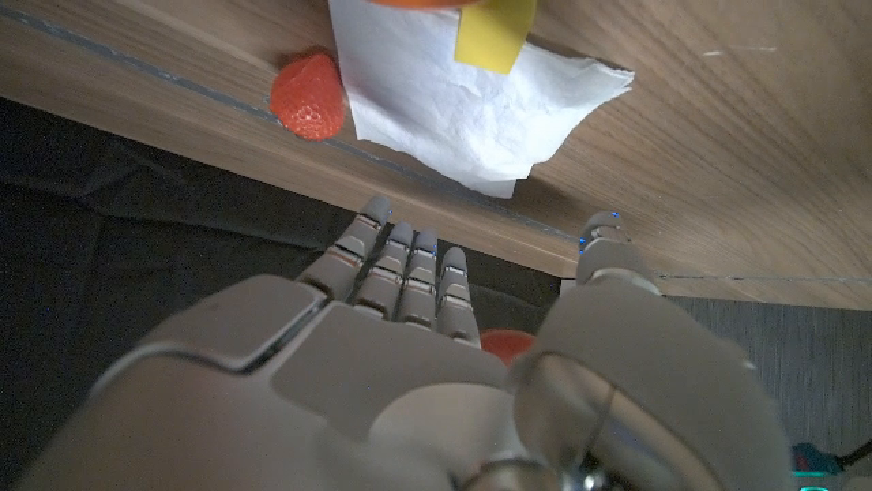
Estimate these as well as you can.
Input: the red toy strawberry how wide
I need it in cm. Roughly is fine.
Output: 5
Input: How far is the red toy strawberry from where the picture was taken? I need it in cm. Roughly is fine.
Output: 18
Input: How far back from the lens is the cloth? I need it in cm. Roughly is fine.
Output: 19
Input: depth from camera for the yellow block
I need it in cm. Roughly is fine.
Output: 11
